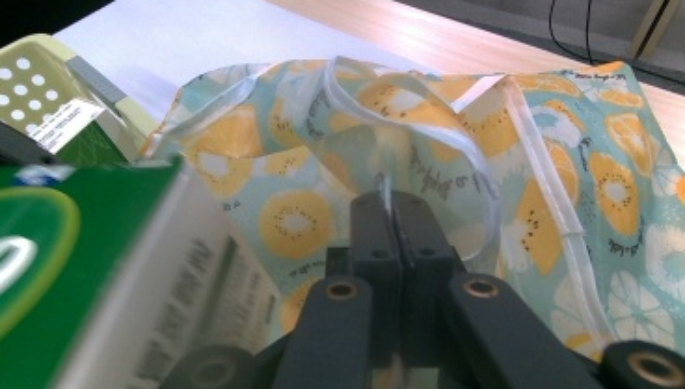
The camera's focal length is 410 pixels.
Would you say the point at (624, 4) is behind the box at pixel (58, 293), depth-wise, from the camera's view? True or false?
true
